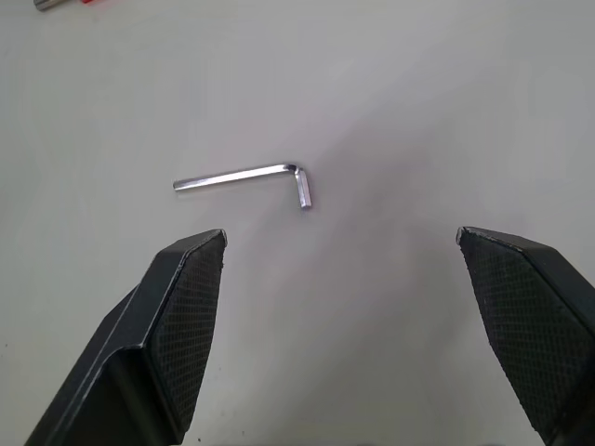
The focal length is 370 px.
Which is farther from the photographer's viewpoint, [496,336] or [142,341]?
[496,336]

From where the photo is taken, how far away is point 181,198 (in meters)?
0.177

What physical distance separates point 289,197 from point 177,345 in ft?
0.356

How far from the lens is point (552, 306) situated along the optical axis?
64mm

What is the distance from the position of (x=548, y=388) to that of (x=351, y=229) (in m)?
0.096

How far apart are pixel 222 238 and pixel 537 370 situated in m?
0.076

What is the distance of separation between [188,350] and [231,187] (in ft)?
0.371

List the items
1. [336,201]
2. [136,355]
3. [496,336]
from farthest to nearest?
[336,201], [496,336], [136,355]

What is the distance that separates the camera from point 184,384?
68mm

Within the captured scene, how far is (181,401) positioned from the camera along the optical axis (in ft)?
0.218

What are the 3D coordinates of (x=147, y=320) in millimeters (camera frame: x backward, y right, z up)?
(-60, -24, -16)

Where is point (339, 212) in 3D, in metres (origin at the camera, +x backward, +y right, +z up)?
(-0.160, 0.020, 0.004)

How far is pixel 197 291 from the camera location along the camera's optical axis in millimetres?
76

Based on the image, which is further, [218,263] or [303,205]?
[303,205]

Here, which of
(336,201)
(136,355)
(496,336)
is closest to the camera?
(136,355)

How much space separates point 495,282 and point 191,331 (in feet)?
0.222

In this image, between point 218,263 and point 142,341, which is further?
point 218,263

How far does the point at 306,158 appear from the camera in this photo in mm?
176

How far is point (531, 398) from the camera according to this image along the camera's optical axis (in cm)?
6.9

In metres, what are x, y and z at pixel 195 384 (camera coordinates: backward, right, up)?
(-0.073, -0.019, -0.032)

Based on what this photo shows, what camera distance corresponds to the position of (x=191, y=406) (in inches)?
2.80

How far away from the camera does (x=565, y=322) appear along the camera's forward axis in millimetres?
61
